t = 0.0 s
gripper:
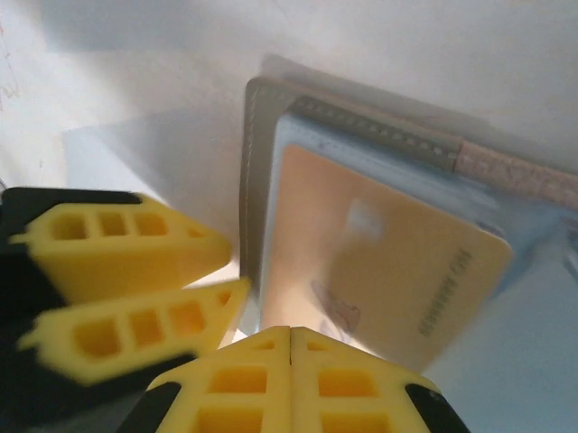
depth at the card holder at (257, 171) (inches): 5
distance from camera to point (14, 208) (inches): 4
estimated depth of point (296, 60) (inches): 4
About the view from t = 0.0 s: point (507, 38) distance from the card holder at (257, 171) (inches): 3
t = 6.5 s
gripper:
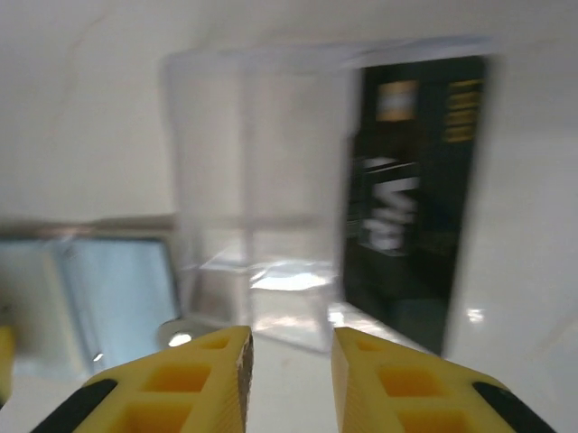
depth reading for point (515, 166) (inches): 6
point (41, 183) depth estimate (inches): 8
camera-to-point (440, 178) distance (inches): 4
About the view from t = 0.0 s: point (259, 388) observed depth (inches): 3
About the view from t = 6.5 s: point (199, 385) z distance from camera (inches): 3
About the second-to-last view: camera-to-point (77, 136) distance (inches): 8
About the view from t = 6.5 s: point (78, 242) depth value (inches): 8
